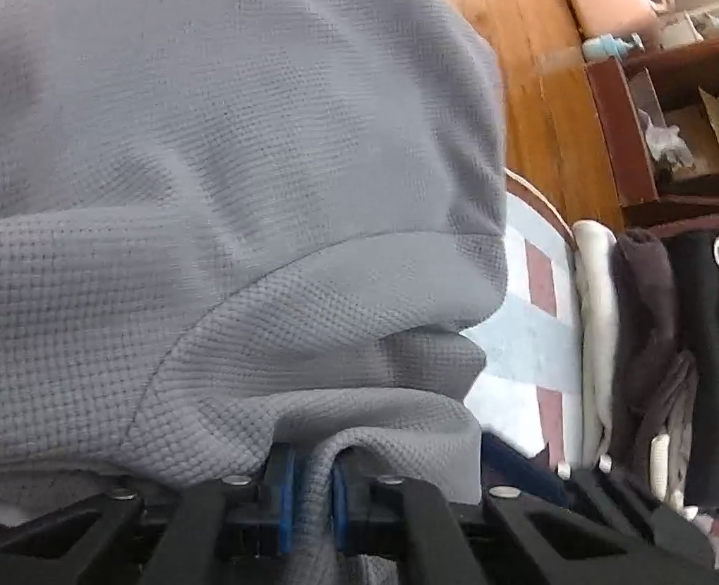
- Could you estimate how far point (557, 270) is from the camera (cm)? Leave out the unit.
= 48.7
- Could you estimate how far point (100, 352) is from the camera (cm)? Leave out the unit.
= 10.9
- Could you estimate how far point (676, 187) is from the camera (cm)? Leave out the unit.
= 104.4
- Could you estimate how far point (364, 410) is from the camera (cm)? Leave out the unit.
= 15.5
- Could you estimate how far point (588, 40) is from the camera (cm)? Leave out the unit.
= 111.3
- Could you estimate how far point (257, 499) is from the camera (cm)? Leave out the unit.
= 10.2
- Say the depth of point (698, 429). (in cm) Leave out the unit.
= 39.5
